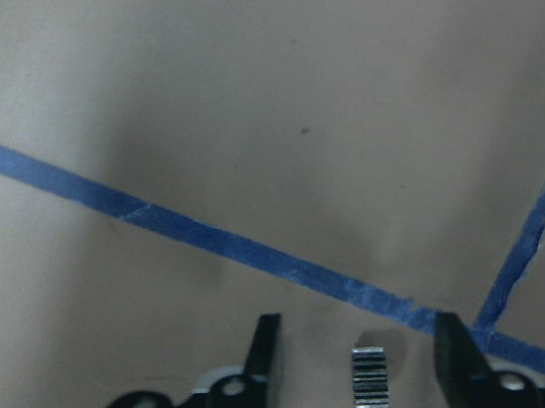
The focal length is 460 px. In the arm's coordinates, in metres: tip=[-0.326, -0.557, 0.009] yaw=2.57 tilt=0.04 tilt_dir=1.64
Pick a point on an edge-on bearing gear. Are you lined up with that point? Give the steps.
Edge-on bearing gear: pixel (369, 378)
Spot straight below the gripper: (352, 314)
Gap right in the image ≈ 0.006 m
Gap up in the image ≈ -0.026 m
Image right, in the arm's axes = (cos(yaw), sin(yaw)) = (cos(2.57), sin(2.57)) = (-0.841, 0.541)
Image up, in the arm's axes = (-sin(yaw), cos(yaw)) = (-0.541, -0.841)
Move = gap right · image right + gap up · image up = 0.006 · (-0.841, 0.541) + (-0.026) · (-0.541, -0.841) = (0.009, 0.025) m
New position = tip + move = (-0.326, -0.557) + (0.009, 0.025) = (-0.317, -0.532) m
Length of the move = √(0.009² + 0.025²) = 0.027 m
Lined up (within 0.02 m)? 0.027 ≥ 0.02, so no
